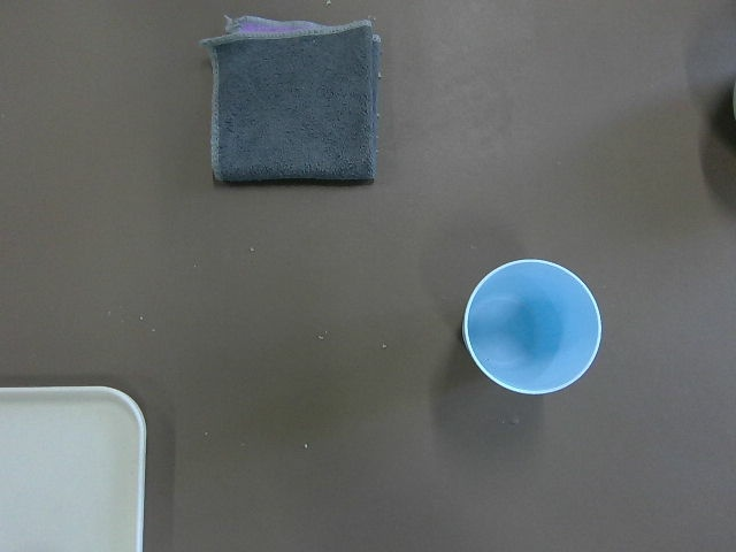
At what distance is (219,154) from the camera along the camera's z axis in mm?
396

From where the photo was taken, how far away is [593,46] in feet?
1.356

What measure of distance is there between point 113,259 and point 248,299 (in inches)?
4.29

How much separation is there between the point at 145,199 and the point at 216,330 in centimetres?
11.7

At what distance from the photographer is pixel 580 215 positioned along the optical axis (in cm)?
39.5

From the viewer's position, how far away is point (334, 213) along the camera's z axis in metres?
0.401

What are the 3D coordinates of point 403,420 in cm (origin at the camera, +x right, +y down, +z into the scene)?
(2.4, 10.4, 37.8)

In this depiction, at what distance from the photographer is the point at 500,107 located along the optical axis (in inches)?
16.10

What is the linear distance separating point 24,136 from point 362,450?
14.10 inches

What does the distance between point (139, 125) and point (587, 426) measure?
15.86 inches

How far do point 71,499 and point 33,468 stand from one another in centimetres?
3.6

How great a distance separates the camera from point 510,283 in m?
0.350

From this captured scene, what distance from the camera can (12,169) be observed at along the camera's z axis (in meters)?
0.416

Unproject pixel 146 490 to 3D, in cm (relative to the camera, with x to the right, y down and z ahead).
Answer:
(-15.8, 15.4, 37.7)

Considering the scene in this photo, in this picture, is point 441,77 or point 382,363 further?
point 441,77

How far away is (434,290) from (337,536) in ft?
0.606

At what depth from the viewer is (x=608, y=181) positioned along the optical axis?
39.7 cm

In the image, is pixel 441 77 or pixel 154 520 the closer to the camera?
pixel 154 520

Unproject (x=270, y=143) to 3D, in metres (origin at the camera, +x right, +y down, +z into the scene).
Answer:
(-0.074, -0.098, 0.399)

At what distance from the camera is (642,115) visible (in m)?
0.404
